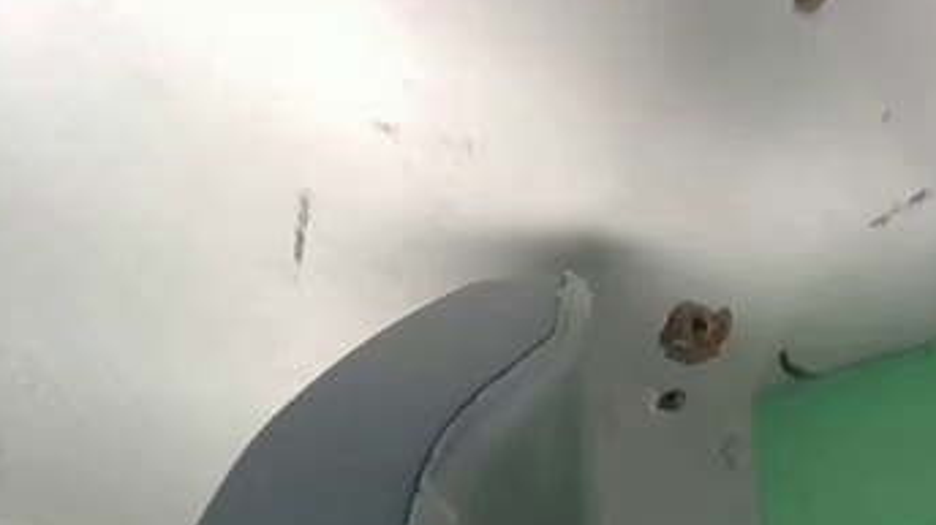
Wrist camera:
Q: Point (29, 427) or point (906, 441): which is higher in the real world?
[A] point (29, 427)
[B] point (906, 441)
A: B
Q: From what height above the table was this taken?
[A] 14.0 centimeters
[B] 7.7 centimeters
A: A
